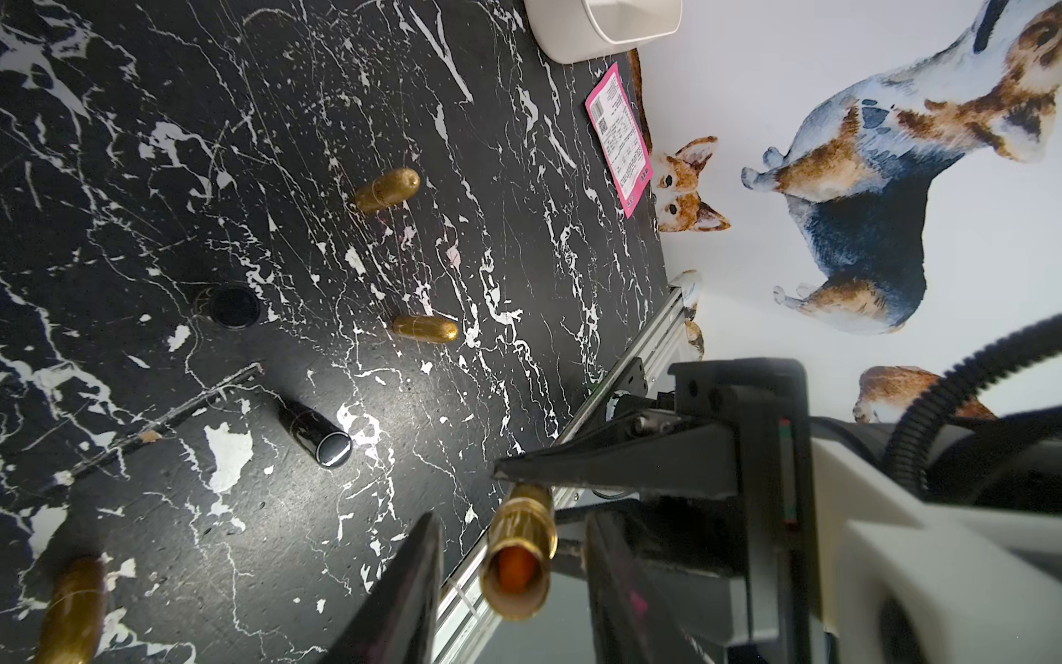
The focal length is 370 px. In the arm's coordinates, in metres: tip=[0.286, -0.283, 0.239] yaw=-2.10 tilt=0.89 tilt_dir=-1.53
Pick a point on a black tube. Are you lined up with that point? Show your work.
Black tube: pixel (315, 431)
Where the gripper would land if lowered vertically: (519, 534)
Offset right in the picture ~ 0.002 m
Offset up in the picture ~ -0.010 m (as if seen from straight overhead; perspective puts the point's pixel above the landing spot)
Picture right, in the arm's axes = (cos(yaw), sin(yaw)) = (cos(-2.10), sin(-2.10)) = (-0.505, -0.863)
Picture up, in the arm's axes = (-sin(yaw), cos(yaw)) = (0.863, -0.505)
Move = offset right * picture right + offset up * picture up = 0.002 * (-0.505, -0.863) + (-0.010) * (0.863, -0.505) = (-0.010, 0.003) m
New position = tip + move = (0.286, -0.283) + (-0.010, 0.003) = (0.276, -0.280) m
Length of the move = sqrt((-0.010)**2 + 0.003**2) = 0.010 m
Lined up (within 0.02 m)? 0.010 < 0.02, so yes
